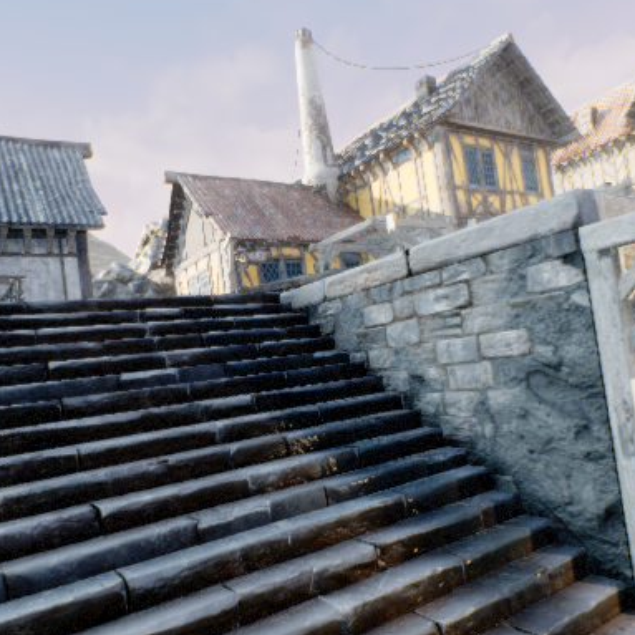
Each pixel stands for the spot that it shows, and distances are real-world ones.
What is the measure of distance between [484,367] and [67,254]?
36.7 feet

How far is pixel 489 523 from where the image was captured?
443cm

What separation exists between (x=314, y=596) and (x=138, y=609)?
3.65 ft

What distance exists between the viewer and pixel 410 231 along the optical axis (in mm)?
17929

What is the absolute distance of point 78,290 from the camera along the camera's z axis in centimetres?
1281

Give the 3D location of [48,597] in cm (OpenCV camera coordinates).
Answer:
(-152, 158, 276)

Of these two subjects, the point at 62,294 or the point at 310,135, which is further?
the point at 310,135

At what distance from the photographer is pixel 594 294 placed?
4.16 metres

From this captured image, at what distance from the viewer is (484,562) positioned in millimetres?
3972

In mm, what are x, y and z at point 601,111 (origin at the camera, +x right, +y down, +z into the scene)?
(13091, -9556, 27161)

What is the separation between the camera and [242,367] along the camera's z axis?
5551 millimetres

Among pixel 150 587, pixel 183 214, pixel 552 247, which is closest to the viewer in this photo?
pixel 150 587

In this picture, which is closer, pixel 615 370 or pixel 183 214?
pixel 615 370

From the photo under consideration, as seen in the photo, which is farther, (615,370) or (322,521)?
(615,370)

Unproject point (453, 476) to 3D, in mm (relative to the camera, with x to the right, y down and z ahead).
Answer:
(1165, 1400, 4722)

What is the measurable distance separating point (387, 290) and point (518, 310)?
1543 millimetres

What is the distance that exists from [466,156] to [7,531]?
17742 millimetres

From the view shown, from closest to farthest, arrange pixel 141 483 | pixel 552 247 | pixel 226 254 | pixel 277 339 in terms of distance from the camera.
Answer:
pixel 141 483 → pixel 552 247 → pixel 277 339 → pixel 226 254

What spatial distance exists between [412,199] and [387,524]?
15620 mm

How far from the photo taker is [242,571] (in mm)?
3356

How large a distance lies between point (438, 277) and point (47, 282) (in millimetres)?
10518

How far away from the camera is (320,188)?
20.6 m

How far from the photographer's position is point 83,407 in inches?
169
